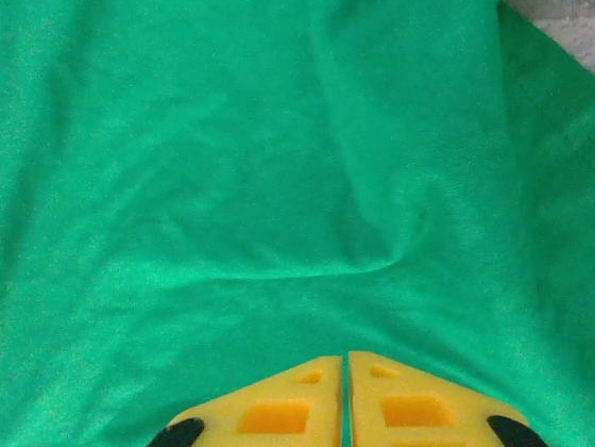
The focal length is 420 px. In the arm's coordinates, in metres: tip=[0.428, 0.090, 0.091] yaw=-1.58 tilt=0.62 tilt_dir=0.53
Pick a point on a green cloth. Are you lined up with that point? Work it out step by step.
Green cloth: at (274, 165)
Where the gripper would land if it went straight down: (407, 322)
Offset right in the picture ≈ -0.055 m
Offset up in the picture ≈ 0.065 m
Picture right, in the arm's axes = (cos(yaw), sin(yaw)) = (cos(-1.58), sin(-1.58)) = (-0.009, -1.000)
Picture up, in the arm's axes = (-sin(yaw), cos(yaw)) = (1.000, -0.009)
Move = offset right × picture right + offset up × picture up = -0.055 × (-0.009, -1.000) + 0.065 × (1.000, -0.009) = (0.065, 0.054) m
New position = tip + move = (0.428, 0.090) + (0.065, 0.054) = (0.493, 0.144) m
Distance to move = √(0.065² + 0.054²) = 0.085 m
Lined up (within 0.02 m)? 0.085 ≥ 0.02, so no
